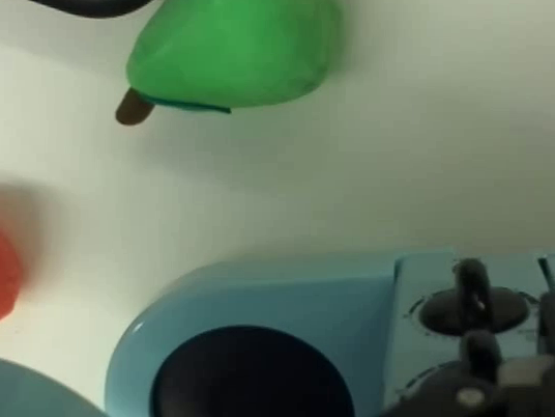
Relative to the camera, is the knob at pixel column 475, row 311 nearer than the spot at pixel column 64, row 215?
yep
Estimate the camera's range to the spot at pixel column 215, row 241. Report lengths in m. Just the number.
0.357
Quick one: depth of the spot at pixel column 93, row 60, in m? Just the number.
0.344
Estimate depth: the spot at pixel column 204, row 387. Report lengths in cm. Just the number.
33.1
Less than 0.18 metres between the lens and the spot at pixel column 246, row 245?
nope
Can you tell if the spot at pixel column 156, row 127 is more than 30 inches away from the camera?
nope
